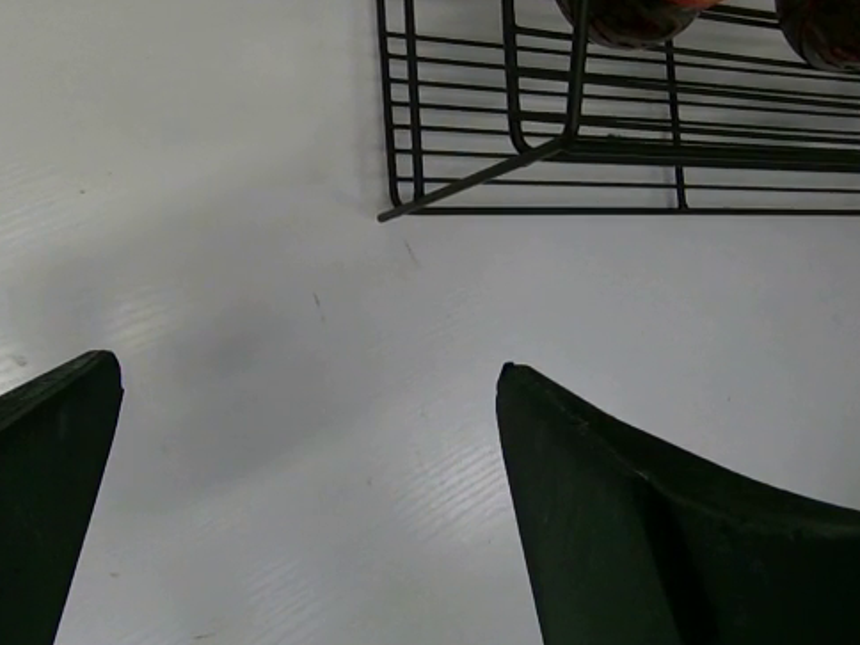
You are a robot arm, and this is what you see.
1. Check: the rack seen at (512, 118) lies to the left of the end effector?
No.
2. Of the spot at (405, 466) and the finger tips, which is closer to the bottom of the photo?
The spot at (405, 466).
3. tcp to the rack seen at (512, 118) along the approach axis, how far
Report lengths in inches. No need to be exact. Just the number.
6
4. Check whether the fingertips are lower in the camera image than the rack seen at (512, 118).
Yes.
